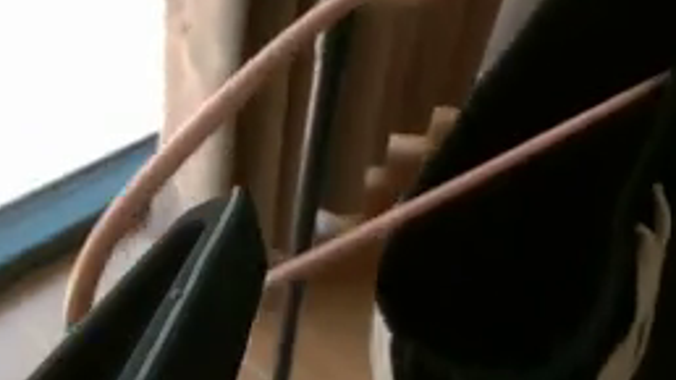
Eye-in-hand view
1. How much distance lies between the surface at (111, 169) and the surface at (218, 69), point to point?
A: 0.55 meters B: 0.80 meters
A
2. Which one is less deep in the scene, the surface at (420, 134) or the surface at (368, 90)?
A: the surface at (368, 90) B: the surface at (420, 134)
A
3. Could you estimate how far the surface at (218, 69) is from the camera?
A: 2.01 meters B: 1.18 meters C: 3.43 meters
B
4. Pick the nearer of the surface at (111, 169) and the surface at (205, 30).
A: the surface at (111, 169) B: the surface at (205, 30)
B
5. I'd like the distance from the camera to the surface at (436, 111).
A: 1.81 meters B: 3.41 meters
A
